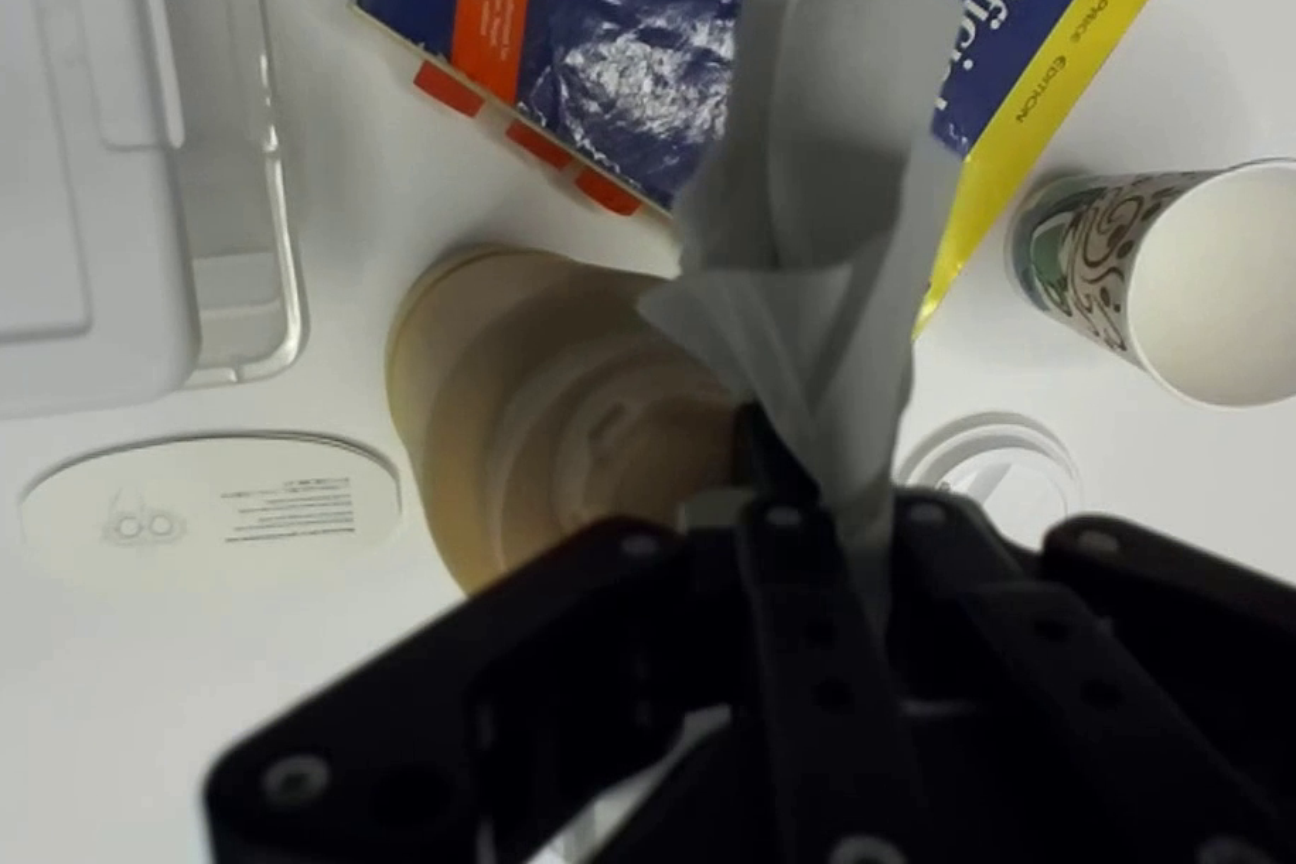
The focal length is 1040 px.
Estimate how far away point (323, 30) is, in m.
0.391
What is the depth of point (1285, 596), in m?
0.111
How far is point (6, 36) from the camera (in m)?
0.270
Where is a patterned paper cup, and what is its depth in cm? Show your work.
Location: (1258, 286)
Edge pixels: (1188, 171), (1209, 405)
Size in pixels = sqrt((1209 - 1188)**2 + (405 - 171)**2) = 235 px
True size ~ 7.7 cm
Distance = focal length * true size / size in pixels = 1040 * 7.7 / 235 = 34.1 cm
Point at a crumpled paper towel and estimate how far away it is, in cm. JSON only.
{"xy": [819, 143], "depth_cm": 14.6}
